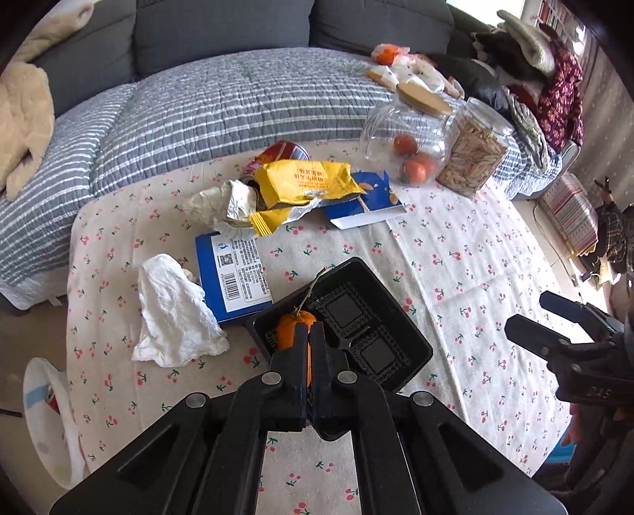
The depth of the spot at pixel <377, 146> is 0.279 metres.
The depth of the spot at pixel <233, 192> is 0.188 metres.
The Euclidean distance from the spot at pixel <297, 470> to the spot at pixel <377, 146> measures 0.363 metres.
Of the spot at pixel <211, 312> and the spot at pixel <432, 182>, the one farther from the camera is the spot at pixel <432, 182>.
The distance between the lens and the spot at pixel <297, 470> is 0.148 metres.
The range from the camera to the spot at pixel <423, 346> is 0.181 metres.
